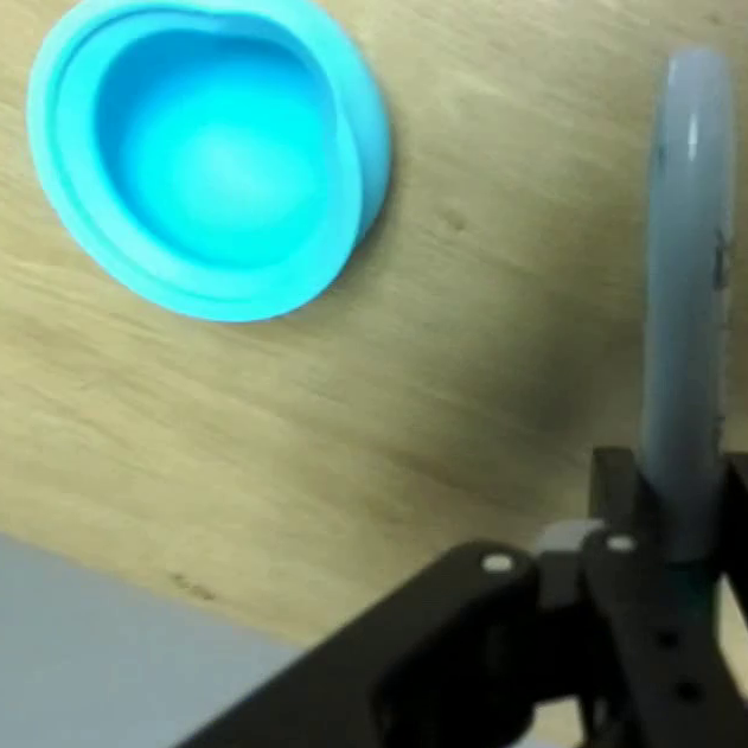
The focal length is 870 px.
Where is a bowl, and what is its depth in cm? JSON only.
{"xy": [210, 138], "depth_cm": 29.9}
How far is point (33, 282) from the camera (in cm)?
36.4
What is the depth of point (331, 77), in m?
0.259
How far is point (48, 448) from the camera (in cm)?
41.0
